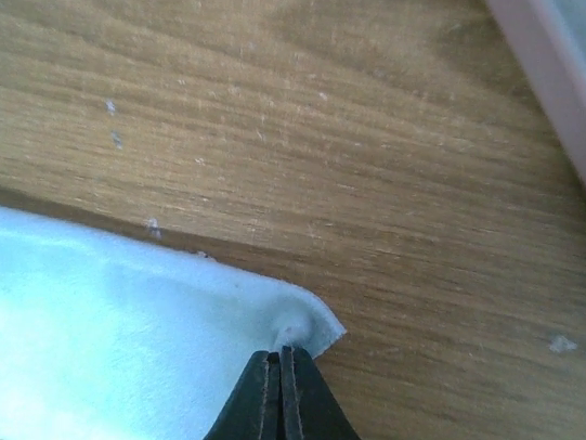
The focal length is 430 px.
(1) Estimate the distance that separates pixel 194,276 and the pink case at pixel 543,88. Report lengths in centimetres.
Solution: 8.5
(2) Looking at this photo, what's the depth of the pink case at pixel 543,88 (centimetres)?
Solution: 8.6
(3) Along the viewing direction, how far away is pixel 213,259 (centimetres)?
Solution: 10.3
(4) For the log: distance between pixel 428,33 and pixel 195,348 (centimetres)?
Solution: 9.0
(5) How far does pixel 195,348 lie from the point of view of this shot (centimetres)?
Solution: 10.2
